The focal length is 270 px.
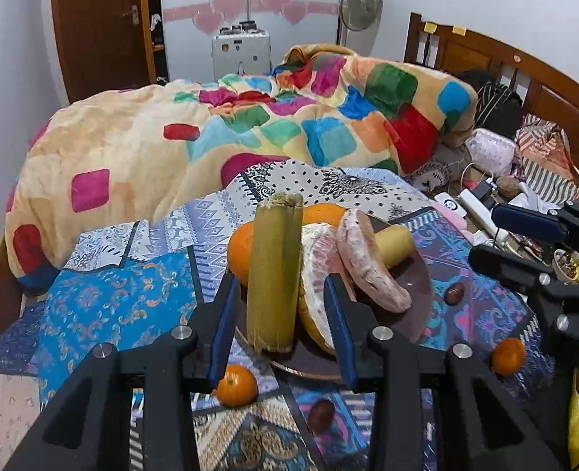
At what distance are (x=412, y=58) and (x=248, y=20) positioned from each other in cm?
116.5

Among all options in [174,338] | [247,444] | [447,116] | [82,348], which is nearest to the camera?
[174,338]

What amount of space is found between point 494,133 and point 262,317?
1005 mm

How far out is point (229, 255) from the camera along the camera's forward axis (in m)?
0.225

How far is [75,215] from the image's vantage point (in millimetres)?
395

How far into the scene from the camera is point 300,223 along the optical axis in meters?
0.185

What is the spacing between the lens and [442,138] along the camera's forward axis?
577 millimetres

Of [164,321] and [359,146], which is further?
[359,146]

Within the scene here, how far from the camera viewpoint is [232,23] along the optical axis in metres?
1.462

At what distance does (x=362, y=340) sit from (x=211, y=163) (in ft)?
1.358

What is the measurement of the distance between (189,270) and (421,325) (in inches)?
9.19

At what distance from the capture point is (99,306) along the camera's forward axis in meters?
0.231

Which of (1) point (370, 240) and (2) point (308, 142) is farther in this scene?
(2) point (308, 142)

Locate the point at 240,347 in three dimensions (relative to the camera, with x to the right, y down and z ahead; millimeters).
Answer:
(-42, 97, 219)

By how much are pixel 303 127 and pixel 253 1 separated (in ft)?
5.441

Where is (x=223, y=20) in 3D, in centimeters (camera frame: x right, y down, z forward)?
(-45.8, -148.5, 142.6)

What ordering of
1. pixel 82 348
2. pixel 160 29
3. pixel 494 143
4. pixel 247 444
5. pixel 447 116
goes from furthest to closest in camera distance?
pixel 160 29, pixel 494 143, pixel 447 116, pixel 82 348, pixel 247 444

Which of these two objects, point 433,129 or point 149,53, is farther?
point 149,53

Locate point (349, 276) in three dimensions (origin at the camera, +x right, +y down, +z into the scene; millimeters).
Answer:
(49, 34, 220)

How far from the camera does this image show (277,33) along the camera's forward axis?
1624 mm

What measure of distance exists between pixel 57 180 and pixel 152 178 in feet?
0.791

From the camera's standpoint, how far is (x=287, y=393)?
19.2cm

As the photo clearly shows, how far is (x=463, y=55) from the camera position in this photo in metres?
0.974
